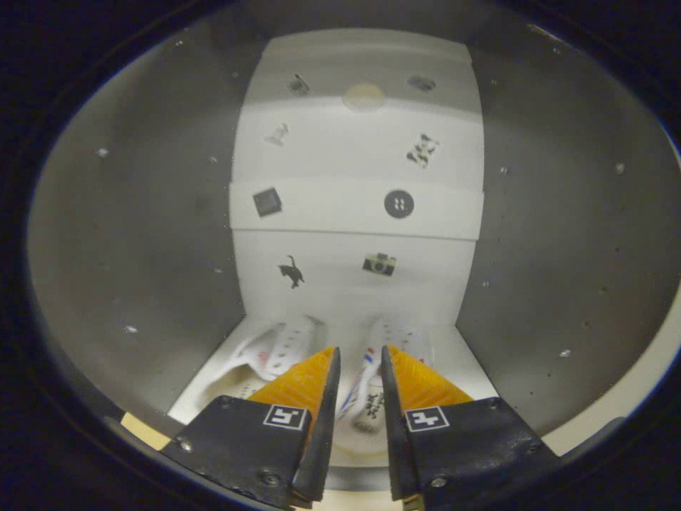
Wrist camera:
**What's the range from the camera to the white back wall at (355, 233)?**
It's roughly 30.5 centimetres from the lens.

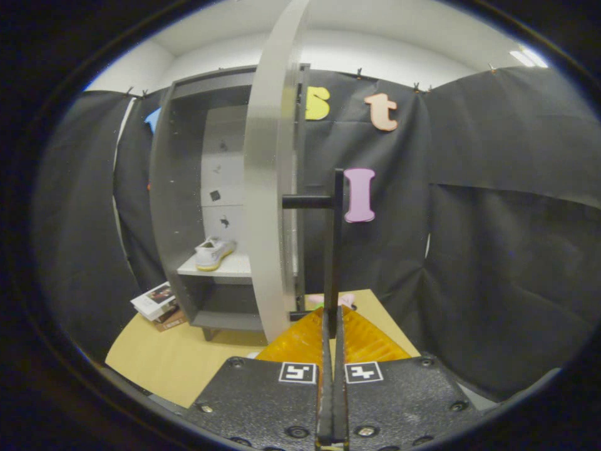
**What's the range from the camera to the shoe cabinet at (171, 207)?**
It's roughly 24.7 centimetres from the lens.

